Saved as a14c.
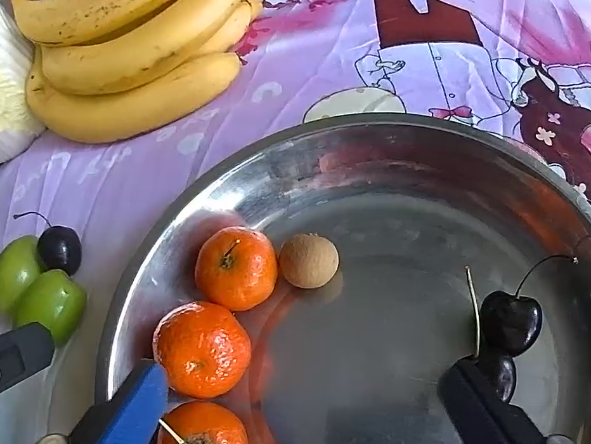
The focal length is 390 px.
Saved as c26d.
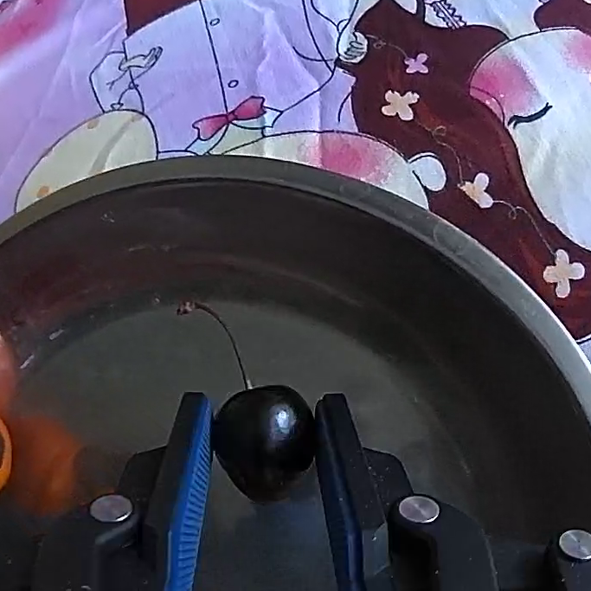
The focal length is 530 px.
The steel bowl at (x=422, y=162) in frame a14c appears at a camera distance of 0.18 meters.
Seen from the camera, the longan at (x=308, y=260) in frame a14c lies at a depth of 0.17 meters.
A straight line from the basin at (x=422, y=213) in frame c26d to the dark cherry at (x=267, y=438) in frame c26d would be 0.06 meters long.
